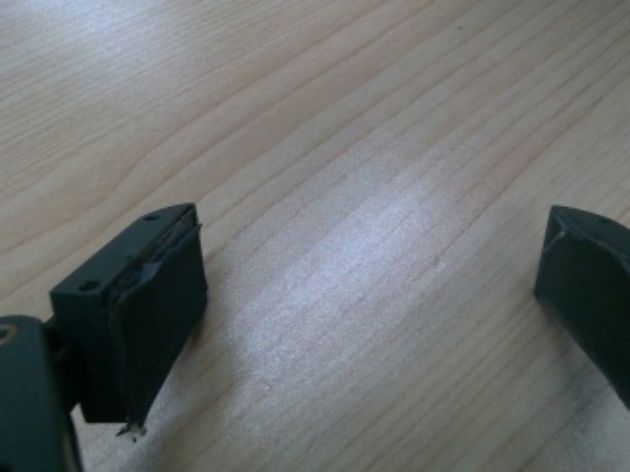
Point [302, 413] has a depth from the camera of 0.09m.
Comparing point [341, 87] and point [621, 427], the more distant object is point [341, 87].
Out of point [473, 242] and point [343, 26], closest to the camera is point [473, 242].
